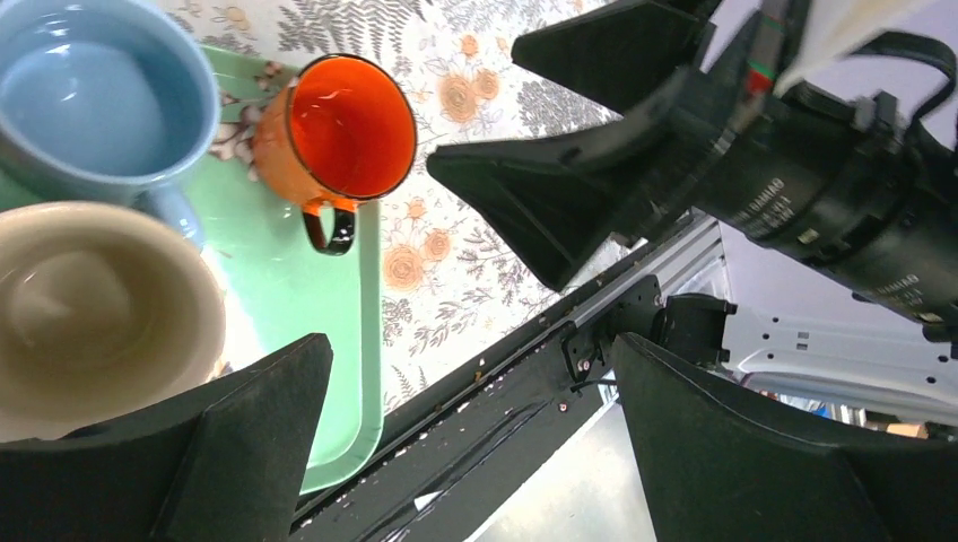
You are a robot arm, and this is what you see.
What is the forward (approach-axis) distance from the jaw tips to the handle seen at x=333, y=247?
About 5.1 inches.
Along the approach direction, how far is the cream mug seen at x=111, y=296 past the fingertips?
About 3.6 inches.
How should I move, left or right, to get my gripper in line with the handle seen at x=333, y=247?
Left.
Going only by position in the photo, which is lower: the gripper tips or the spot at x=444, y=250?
The gripper tips.
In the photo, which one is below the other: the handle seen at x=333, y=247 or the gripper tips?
The gripper tips.
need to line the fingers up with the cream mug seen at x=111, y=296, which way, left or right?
Left.
